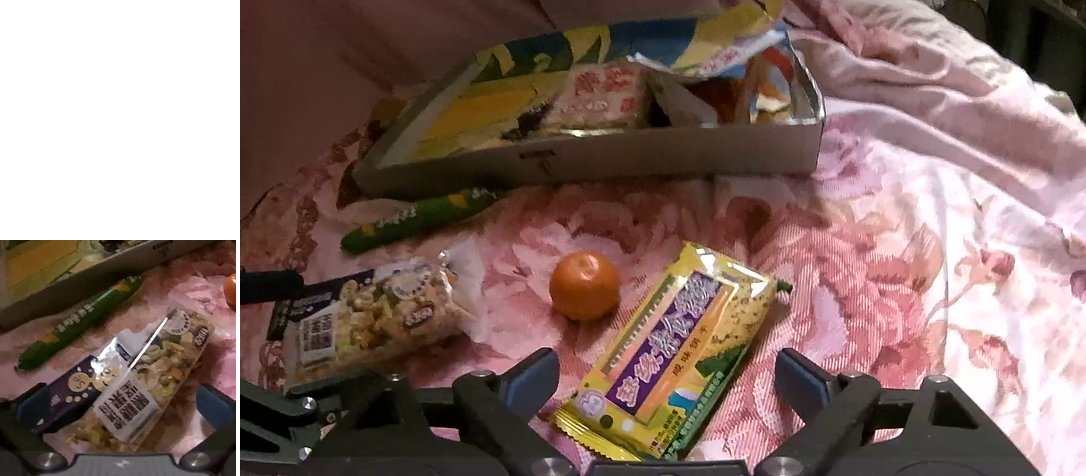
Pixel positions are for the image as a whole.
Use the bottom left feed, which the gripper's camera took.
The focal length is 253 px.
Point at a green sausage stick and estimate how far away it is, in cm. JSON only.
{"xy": [81, 320], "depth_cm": 22.1}
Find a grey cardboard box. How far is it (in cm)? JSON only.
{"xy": [190, 244], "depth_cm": 26.0}
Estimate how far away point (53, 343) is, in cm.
21.2
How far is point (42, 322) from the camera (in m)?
0.236
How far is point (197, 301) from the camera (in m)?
0.225
